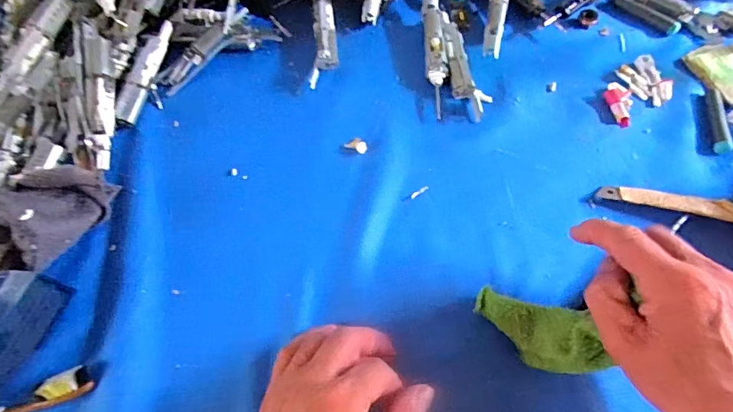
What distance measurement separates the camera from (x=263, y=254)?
0.352 m

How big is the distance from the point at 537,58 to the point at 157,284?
0.390m

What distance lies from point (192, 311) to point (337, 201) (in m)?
0.134

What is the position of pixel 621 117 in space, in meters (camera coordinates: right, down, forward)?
(0.226, -0.079, 0.407)

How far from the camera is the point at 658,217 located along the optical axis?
36.1 centimetres

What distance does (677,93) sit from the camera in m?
0.424

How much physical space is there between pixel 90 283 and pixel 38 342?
0.047 m

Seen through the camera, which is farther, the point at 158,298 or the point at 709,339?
the point at 158,298

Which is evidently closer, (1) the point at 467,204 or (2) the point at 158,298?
(2) the point at 158,298

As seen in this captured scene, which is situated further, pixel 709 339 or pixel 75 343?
pixel 75 343

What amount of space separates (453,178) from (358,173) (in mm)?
78

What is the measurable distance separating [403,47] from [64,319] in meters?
0.364

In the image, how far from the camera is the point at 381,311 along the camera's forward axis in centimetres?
32.8

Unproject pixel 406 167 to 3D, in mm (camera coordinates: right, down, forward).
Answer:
(34, -32, 384)

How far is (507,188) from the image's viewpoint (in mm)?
377

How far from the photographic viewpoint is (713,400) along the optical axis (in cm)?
23.5

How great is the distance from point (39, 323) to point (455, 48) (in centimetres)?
39.7

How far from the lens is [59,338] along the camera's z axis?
0.315 m

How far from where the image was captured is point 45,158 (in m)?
0.358

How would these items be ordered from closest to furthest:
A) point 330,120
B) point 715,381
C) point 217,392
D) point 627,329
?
point 715,381, point 627,329, point 217,392, point 330,120

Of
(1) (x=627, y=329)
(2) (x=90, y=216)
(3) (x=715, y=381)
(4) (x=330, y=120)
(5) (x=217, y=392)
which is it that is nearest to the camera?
(3) (x=715, y=381)

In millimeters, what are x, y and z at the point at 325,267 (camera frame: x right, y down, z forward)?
(-31, 46, 346)

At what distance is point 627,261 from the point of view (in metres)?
0.267
